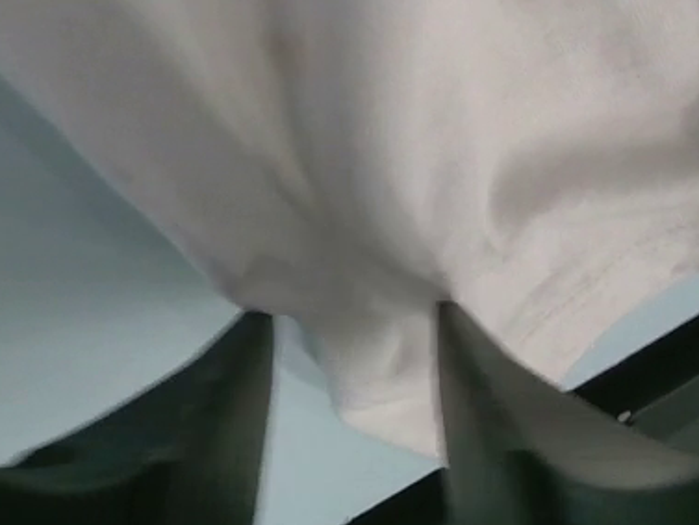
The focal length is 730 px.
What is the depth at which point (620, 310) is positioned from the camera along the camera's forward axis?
0.660 feet

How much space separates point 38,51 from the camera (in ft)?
0.350

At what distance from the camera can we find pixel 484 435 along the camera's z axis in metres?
0.089

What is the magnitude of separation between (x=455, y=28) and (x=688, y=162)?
0.072 metres

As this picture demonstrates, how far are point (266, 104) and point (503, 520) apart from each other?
0.078 m

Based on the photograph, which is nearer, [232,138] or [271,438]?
[232,138]

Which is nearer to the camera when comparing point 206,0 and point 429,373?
point 206,0

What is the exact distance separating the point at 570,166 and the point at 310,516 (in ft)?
0.480

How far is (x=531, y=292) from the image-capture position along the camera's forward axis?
17.9 centimetres

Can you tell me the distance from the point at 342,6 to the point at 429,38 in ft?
0.059

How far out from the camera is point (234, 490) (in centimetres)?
9.9

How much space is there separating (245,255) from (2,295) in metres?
0.046

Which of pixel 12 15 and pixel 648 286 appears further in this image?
pixel 648 286

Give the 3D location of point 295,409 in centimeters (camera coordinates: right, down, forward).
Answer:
(-1.5, 3.9, 19.8)

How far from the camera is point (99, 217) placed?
0.134 meters

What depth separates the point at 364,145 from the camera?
12.5 cm

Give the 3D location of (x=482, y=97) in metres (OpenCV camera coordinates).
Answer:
(0.025, -0.032, 0.136)

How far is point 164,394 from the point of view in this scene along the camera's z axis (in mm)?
97

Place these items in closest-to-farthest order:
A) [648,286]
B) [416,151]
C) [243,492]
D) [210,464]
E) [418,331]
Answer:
[210,464]
[243,492]
[416,151]
[418,331]
[648,286]

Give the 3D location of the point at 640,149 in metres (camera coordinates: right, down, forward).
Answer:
(0.064, -0.025, 0.158)

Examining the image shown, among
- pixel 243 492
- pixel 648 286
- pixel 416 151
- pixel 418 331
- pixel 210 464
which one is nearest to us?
pixel 210 464

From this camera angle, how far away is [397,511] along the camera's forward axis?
0.260 m

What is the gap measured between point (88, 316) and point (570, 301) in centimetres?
11.9
